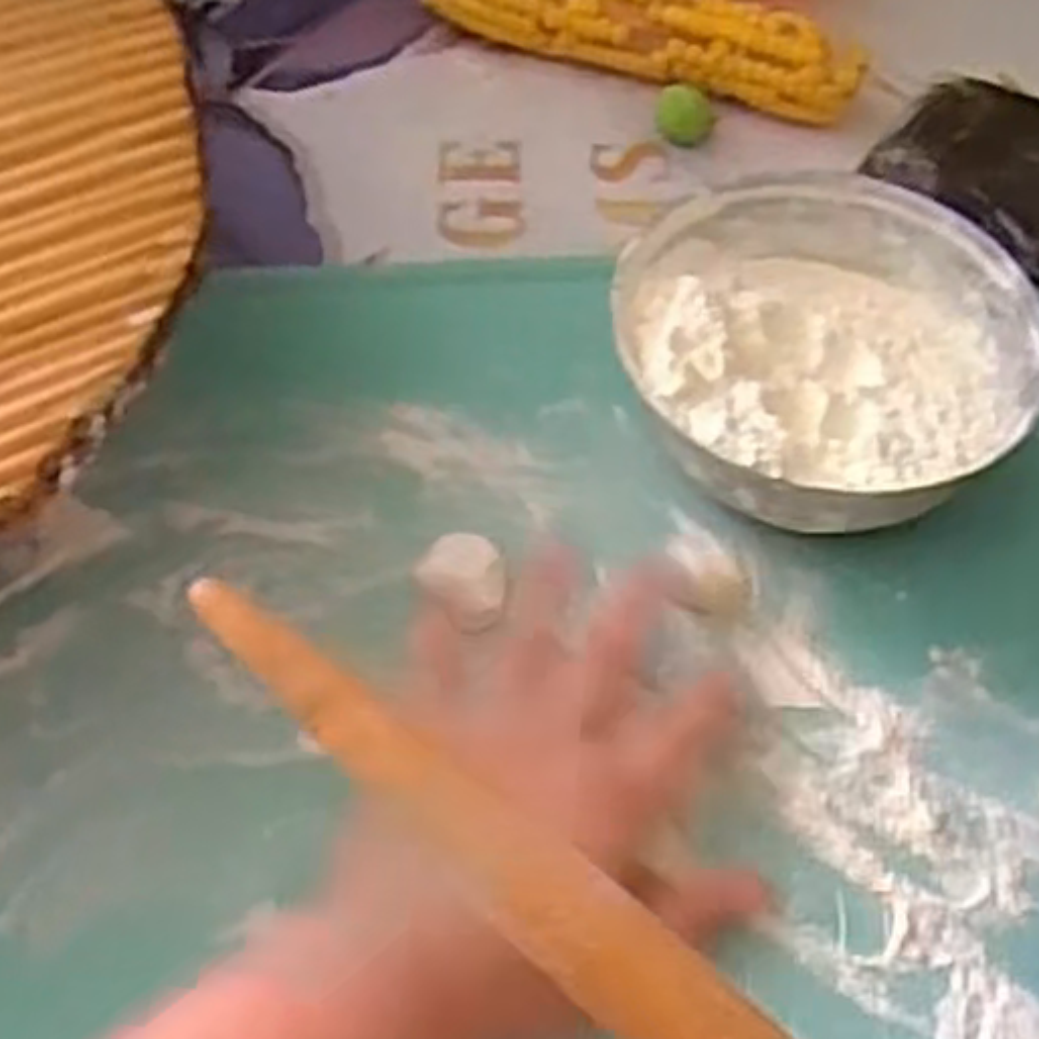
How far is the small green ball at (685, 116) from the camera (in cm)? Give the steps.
Edge pixels: (685, 84), (685, 147)
Physical span ≈ 2.7 cm
Span in the image = 147 - 84 = 63 px
Focal length ≈ 1460 px
Distance from the camera = focal length × physical span / span in the image = 1460 × 2.7 / 63 = 62.6 cm
